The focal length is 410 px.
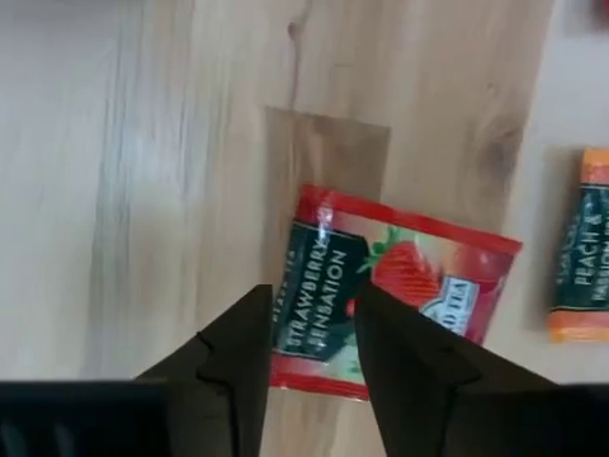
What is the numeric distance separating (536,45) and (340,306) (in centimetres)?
10.2

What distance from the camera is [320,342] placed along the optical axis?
0.135 m

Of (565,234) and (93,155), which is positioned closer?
(93,155)

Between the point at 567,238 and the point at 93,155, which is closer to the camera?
the point at 93,155

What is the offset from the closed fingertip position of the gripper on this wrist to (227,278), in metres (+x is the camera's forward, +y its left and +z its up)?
(0.021, 0.028, 0.004)

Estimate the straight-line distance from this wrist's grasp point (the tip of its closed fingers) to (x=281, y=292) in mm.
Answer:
23

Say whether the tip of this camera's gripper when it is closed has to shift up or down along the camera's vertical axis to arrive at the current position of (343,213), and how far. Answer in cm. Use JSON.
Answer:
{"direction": "up", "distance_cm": 2.5}

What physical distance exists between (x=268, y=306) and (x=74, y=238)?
0.235ft

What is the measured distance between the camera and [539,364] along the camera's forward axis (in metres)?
0.150

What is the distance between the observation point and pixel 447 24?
128mm

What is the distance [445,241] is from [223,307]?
7.5cm

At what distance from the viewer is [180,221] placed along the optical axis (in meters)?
0.126

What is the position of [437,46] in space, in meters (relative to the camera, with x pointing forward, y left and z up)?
(0.129, -0.040, 0.056)

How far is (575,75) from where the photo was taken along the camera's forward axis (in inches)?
5.35

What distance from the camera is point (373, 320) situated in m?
0.089

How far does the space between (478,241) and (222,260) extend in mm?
84

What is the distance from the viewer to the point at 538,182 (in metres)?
0.140

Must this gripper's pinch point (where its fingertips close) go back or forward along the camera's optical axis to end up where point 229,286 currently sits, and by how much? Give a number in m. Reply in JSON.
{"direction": "forward", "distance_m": 0.021}

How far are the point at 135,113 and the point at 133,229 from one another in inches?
1.37

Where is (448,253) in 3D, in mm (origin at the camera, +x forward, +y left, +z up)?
(136, -46, -8)

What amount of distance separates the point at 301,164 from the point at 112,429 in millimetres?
102

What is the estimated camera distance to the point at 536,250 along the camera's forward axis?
0.143m

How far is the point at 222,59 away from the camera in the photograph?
121 mm

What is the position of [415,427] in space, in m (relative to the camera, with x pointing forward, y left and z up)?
(0.071, -0.019, -0.034)

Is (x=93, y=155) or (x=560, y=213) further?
(x=560, y=213)
